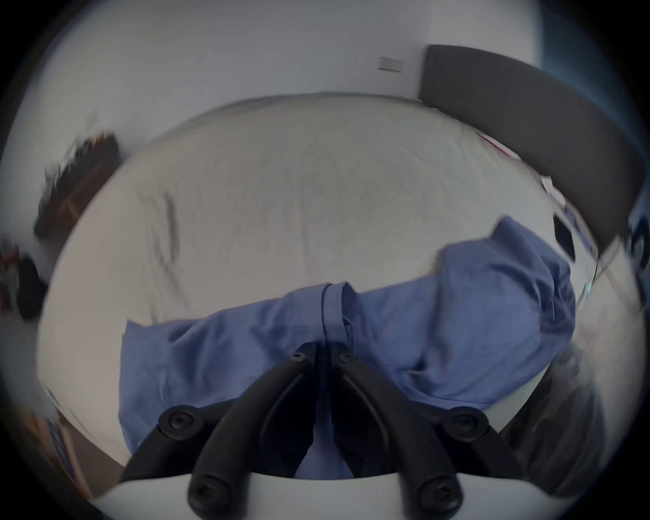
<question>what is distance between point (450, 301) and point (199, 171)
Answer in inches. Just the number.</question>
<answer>17.6</answer>
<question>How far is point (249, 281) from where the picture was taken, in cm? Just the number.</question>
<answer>16.5</answer>
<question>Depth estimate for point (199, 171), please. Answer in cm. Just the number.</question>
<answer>30.5</answer>
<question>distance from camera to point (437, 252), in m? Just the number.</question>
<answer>0.180</answer>
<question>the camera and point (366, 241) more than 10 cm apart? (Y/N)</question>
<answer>Y</answer>
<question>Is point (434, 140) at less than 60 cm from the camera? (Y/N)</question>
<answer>Y</answer>
